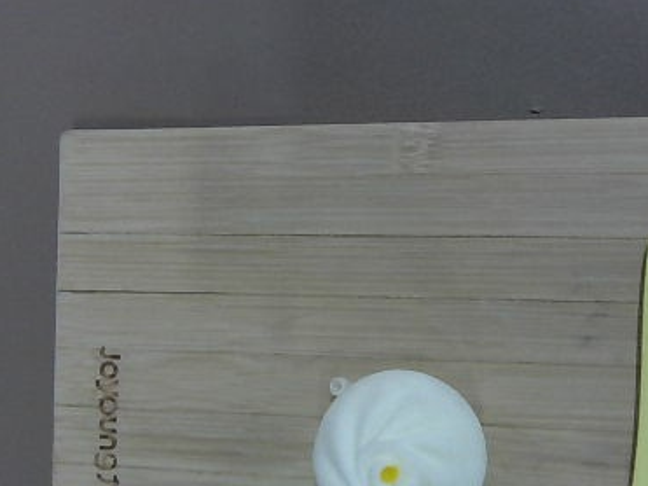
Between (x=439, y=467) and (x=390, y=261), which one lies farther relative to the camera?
(x=390, y=261)

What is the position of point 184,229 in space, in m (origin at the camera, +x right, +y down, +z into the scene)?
(-0.053, -0.005, 0.316)

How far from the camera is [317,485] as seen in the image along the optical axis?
299 mm

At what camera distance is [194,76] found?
0.33m

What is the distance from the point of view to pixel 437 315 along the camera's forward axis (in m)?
0.29

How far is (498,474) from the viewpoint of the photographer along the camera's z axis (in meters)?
0.28

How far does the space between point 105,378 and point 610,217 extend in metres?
0.20

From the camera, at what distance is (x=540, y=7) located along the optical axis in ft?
0.98

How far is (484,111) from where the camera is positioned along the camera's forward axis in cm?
30.3

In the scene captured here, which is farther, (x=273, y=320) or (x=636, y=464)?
(x=273, y=320)

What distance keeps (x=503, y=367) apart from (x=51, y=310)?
18.6cm

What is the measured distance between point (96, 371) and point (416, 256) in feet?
0.44

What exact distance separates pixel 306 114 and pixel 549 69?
9.5cm

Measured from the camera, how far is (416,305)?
0.958 feet

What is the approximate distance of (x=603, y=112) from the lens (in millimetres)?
292

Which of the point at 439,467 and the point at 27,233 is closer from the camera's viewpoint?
the point at 439,467

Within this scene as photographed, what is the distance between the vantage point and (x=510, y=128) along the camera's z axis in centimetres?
28.6

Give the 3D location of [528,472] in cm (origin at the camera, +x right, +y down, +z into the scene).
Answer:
(7.2, 8.1, 28.0)

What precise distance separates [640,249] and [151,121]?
0.646ft

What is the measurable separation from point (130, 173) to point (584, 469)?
0.20 m

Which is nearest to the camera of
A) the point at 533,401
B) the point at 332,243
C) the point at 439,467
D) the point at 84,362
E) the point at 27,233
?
the point at 439,467

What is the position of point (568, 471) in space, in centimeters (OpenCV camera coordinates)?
(8.6, 8.0, 27.6)

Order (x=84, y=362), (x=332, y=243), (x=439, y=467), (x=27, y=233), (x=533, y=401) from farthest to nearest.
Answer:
(x=27, y=233) > (x=84, y=362) > (x=332, y=243) > (x=533, y=401) > (x=439, y=467)
